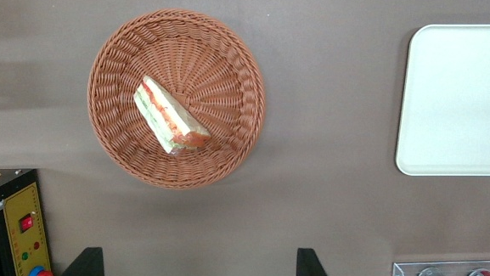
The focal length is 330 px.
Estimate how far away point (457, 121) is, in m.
0.58
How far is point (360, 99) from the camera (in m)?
0.58
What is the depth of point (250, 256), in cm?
66.1
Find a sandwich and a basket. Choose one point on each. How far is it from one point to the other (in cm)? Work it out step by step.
Sandwich: pixel (170, 118), depth ≈ 49.8 cm
Basket: pixel (119, 50), depth ≈ 53.9 cm
Gap in the image plane ≈ 14.7 cm
Depth gap = 53.9 − 49.8 = 4.1 cm
Straight-line distance = √(gap in the image plane² + depth gap²) = √(14.7² + 4.1²) = 15.3 cm
